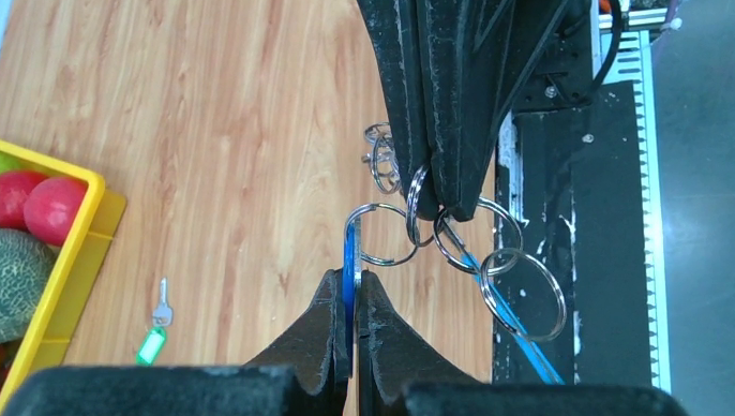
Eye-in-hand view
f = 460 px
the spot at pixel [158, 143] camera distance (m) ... 0.551
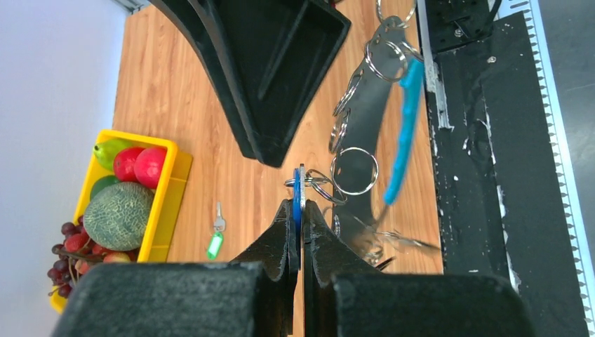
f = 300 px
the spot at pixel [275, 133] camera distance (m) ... 0.153
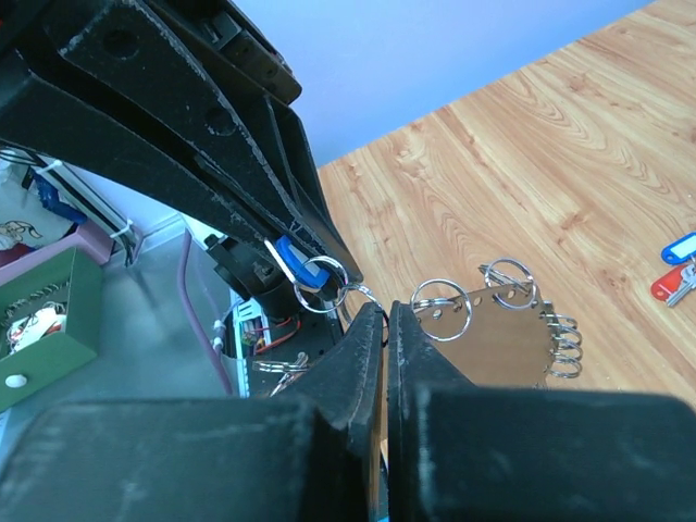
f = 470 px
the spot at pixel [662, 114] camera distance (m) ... 0.540
